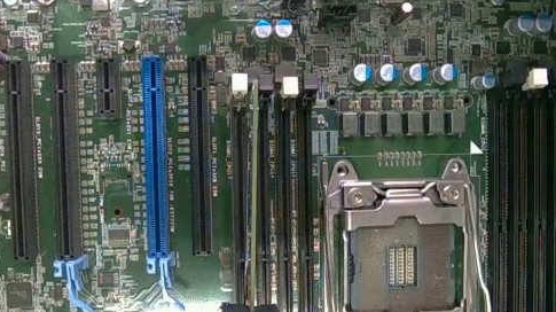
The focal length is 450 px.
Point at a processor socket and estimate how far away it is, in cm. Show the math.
Pixel: (402, 282)
Edge pixels: (325, 264), (480, 261)
Apparent size = sqrt((480 - 325)^2 + (264 - 261)^2) = 155 px
Physical size ≈ 7.7 cm
Depth = focal length * physical size / apparent size = 450 * 7.7 / 155 = 22.4 cm
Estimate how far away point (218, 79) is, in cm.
21.2
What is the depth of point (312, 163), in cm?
21.6
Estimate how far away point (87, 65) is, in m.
0.210
